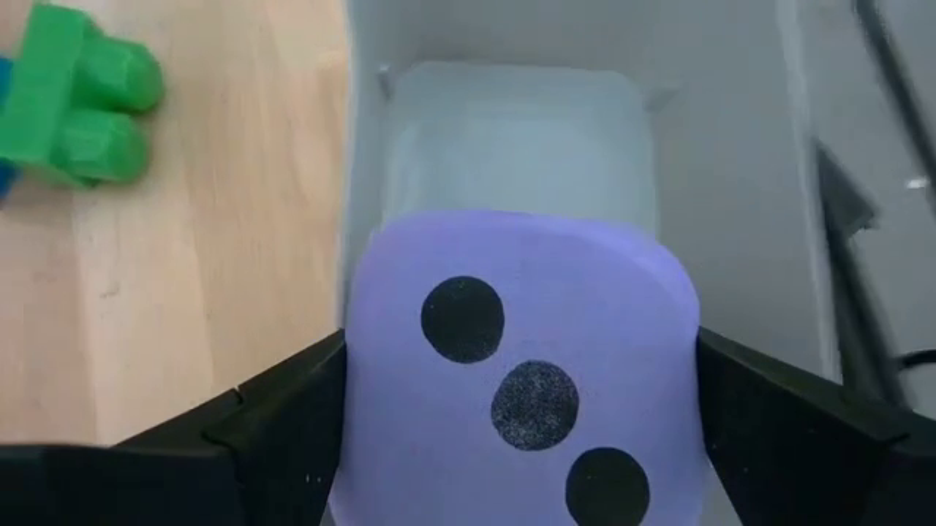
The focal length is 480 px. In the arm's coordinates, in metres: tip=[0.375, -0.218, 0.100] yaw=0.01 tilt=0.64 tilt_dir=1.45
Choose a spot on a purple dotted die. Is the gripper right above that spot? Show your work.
Purple dotted die: pixel (511, 382)
Where the gripper would land: (515, 345)
Offset right in the picture ~ -0.003 m
Offset up in the picture ~ -0.009 m
Picture right, in the arm's axes = (cos(yaw), sin(yaw)) = (cos(0.01), sin(0.01)) = (1.000, 0.010)
Picture up, in the arm's axes = (-sin(yaw), cos(yaw)) = (-0.010, 1.000)
Move = offset right * picture right + offset up * picture up = -0.003 * (1.000, 0.010) + (-0.009) * (-0.010, 1.000) = (-0.003, -0.009) m
Goal = tip + move = (0.375, -0.218) + (-0.003, -0.009) = (0.372, -0.227) m
Length of the move = sqrt((-0.003)**2 + (-0.009)**2) = 0.009 m
Lined up (within 0.02 m)? 0.009 < 0.02, so yes
